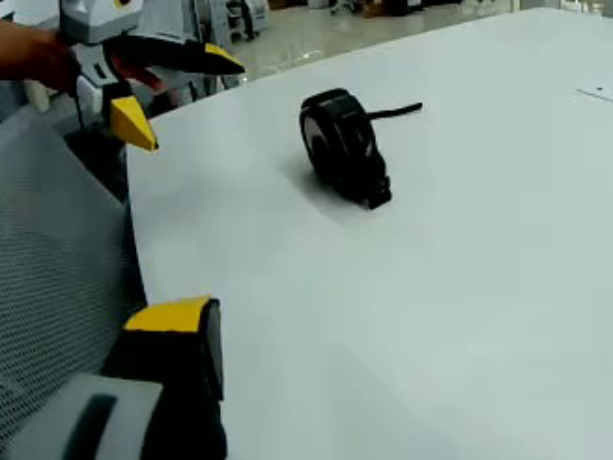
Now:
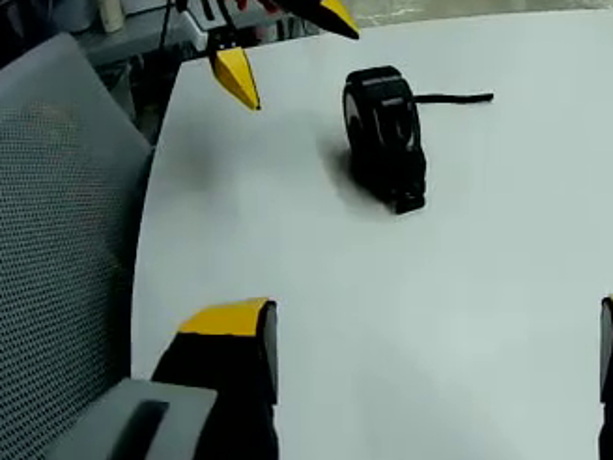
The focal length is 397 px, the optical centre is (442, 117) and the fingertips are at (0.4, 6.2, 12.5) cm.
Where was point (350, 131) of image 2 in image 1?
[311, 151]
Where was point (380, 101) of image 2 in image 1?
[340, 116]
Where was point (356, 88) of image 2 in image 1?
[314, 111]
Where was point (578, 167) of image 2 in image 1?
[512, 145]
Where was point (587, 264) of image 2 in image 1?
[547, 236]
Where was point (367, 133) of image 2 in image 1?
[331, 146]
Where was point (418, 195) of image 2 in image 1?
[386, 189]
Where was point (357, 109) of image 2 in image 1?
[319, 127]
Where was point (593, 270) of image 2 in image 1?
[554, 240]
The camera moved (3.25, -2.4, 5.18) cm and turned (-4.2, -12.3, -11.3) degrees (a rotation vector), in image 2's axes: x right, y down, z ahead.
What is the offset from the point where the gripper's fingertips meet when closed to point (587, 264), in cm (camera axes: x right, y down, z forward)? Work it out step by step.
Match in image 1: (547, 236)
Lens distortion: too large to triangulate
Depth ≈ 25.1 cm
Right of the camera ≈ 10.2 cm
Down from the camera ≈ 10.3 cm
From the fingertips = (right, down, depth) - fingertips = (10.2, 10.3, 25.1) - (0.4, 6.2, 12.5) = (9.8, 4.1, 12.6) cm
Between the fingers? no
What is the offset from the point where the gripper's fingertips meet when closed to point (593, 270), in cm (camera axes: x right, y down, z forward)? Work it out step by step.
Match in image 1: (554, 240)
Lens distortion: too large to triangulate
Depth ≈ 24.7 cm
Right of the camera ≈ 10.5 cm
Down from the camera ≈ 10.6 cm
From the fingertips = (right, down, depth) - fingertips = (10.5, 10.6, 24.7) - (0.4, 6.2, 12.5) = (10.1, 4.4, 12.2) cm
Between the fingers? no
